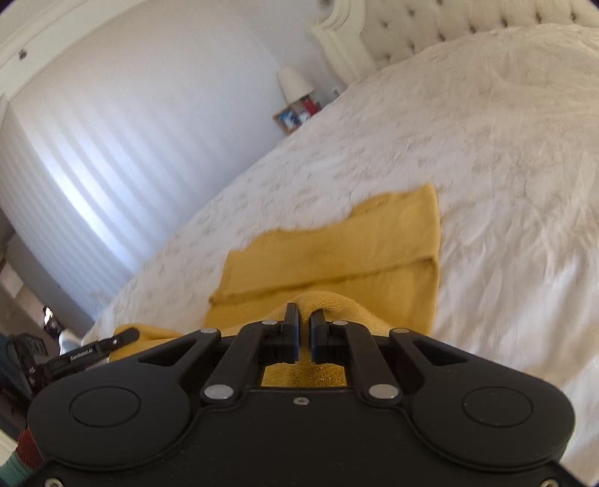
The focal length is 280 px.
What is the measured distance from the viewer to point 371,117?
0.78 m

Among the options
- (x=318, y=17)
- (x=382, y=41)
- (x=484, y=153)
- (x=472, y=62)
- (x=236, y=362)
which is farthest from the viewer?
(x=318, y=17)

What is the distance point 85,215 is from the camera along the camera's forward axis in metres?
1.18

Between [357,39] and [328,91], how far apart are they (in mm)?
480

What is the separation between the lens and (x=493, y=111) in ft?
1.37

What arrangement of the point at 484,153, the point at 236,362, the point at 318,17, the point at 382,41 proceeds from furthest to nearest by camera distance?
the point at 318,17 → the point at 382,41 → the point at 484,153 → the point at 236,362

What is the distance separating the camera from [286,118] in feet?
5.37

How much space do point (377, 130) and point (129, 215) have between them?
1328 millimetres

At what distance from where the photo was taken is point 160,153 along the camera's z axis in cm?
135.0

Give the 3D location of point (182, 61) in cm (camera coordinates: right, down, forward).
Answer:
(-71.6, -110.0, 128.3)

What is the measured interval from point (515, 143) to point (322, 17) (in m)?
1.29

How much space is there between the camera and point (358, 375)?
6.3cm

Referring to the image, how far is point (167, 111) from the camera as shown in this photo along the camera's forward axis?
1.32 metres

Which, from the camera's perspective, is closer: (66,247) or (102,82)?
(102,82)

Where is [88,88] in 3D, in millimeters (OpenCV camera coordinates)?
(-1206, -889, 1025)

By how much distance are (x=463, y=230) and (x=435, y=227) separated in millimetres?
37

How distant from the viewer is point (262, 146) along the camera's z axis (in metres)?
1.67

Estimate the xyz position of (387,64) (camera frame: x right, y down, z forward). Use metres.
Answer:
(0.393, -0.840, 1.051)

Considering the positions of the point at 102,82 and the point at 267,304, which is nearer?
the point at 267,304

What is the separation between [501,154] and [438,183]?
0.12 metres

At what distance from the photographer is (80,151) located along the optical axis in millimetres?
1094

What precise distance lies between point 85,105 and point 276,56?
1242mm

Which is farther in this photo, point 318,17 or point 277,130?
point 277,130
